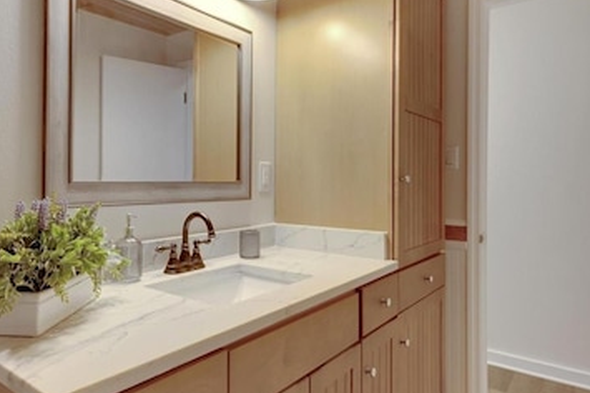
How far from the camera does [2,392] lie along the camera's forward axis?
79 centimetres

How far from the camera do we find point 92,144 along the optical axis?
119 centimetres

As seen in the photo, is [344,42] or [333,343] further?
[344,42]

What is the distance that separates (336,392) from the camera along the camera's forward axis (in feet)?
4.11

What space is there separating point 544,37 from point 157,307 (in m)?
2.89

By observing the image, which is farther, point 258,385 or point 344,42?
point 344,42

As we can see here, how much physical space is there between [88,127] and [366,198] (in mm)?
1040

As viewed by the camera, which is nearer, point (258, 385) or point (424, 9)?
point (258, 385)

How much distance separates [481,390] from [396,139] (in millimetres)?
1307

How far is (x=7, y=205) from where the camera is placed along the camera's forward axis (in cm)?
100

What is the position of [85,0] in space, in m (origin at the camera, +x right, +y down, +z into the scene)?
(-0.62, -0.57, 1.15)

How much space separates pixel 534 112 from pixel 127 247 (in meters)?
2.67

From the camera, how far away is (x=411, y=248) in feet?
5.77

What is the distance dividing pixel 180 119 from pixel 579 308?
2621 mm

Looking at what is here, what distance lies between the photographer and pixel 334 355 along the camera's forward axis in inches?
48.9

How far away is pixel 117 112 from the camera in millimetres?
1274

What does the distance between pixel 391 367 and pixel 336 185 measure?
2.27 feet

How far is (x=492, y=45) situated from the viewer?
2.98 m

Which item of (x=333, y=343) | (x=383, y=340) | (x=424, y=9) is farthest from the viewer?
(x=424, y=9)

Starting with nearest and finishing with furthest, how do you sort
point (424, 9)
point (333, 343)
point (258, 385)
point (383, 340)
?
point (258, 385), point (333, 343), point (383, 340), point (424, 9)

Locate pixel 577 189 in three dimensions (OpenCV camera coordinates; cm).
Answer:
(167, -6, 275)

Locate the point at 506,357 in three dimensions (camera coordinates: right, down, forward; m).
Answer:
(1.33, 1.02, 2.97)

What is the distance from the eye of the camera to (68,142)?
111 cm
